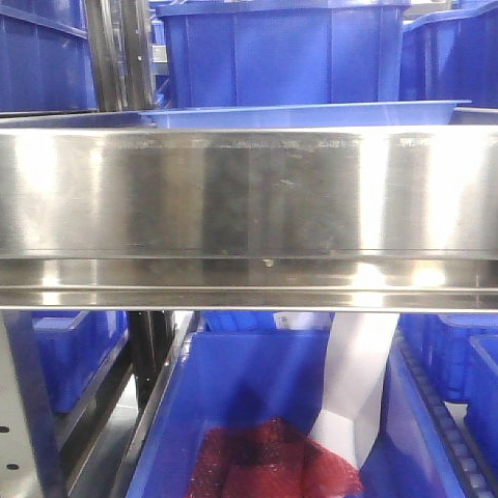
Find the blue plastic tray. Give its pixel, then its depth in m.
(424, 112), 0.495 m
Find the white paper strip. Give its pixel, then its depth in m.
(360, 344), 0.842 m
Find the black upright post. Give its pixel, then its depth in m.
(118, 30), 0.983 m
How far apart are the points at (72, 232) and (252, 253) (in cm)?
9.8
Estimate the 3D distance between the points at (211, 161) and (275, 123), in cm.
25.5
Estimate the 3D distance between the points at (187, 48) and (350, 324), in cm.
50.3
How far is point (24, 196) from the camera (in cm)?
27.2
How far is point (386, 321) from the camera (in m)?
0.829
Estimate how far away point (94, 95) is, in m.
1.044
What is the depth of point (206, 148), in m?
0.261
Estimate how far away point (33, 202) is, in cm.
27.2
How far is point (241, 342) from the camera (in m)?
0.893
